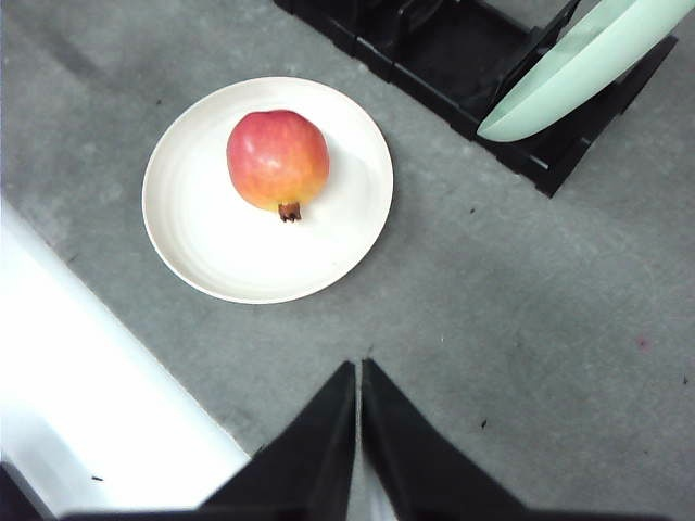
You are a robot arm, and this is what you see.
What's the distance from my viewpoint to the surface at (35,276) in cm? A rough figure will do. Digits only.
40
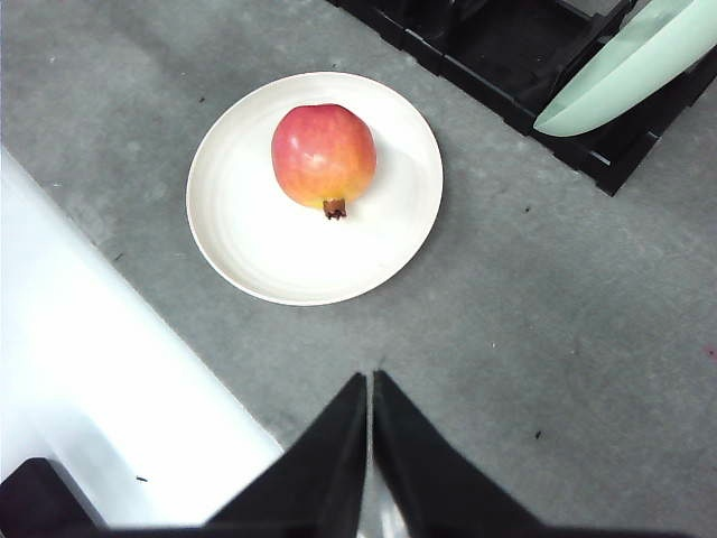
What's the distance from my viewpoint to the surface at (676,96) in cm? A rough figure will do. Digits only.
33
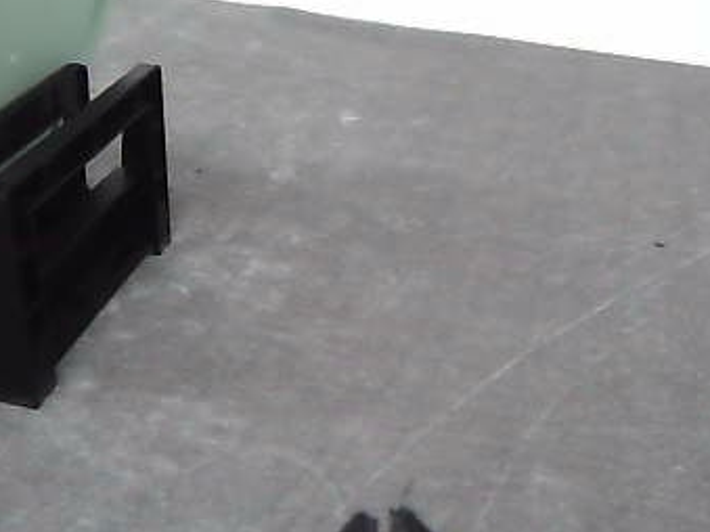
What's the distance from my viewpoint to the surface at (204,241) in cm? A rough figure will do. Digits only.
42
